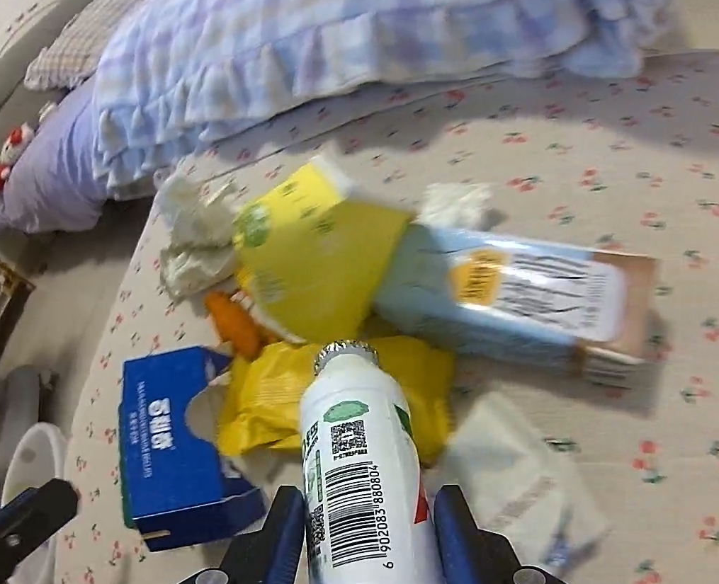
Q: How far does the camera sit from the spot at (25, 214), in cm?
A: Approximately 106.3 cm.
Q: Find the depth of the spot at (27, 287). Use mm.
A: The spot at (27, 287) sits about 1484 mm away.
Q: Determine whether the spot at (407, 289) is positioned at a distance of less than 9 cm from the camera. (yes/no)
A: No.
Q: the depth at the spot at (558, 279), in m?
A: Its depth is about 0.165 m.
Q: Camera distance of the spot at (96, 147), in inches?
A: Roughly 19.6 in from the viewpoint.
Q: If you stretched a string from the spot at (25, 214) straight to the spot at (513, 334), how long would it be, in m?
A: Looks like 1.451 m.
